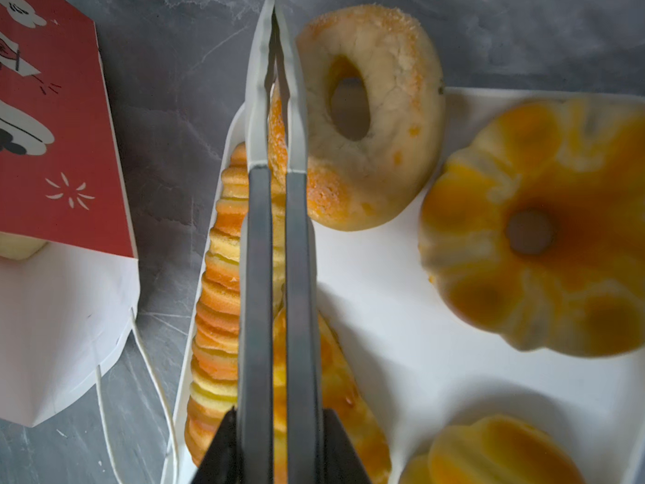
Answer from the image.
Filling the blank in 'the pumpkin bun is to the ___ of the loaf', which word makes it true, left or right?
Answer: right
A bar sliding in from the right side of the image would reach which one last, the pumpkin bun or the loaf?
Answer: the loaf
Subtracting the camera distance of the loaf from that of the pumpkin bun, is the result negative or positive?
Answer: negative
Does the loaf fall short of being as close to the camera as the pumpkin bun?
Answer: yes
